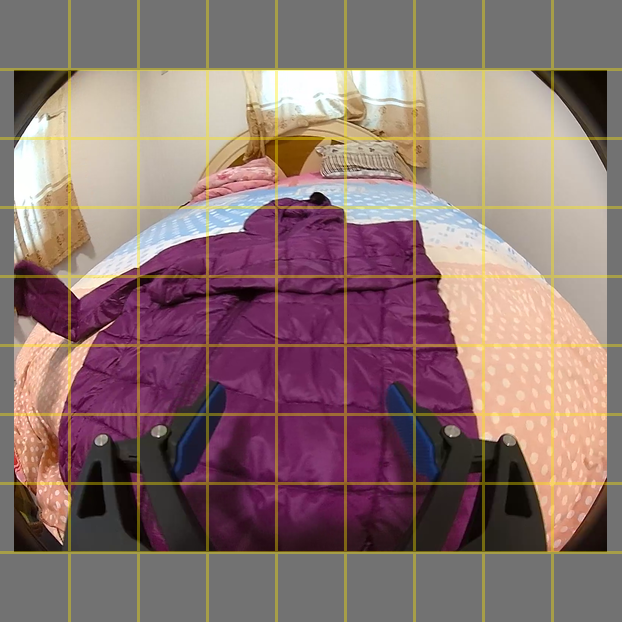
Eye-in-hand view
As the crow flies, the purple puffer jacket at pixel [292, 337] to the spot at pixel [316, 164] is 1796 mm.
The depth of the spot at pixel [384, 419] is 133 mm.
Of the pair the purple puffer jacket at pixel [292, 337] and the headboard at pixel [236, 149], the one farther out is the headboard.
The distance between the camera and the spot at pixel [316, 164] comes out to 1469 mm.
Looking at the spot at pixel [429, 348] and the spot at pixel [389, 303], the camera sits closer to the spot at pixel [429, 348].
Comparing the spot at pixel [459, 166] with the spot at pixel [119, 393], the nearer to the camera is the spot at pixel [119, 393].
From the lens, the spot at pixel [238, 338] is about 196 mm away.
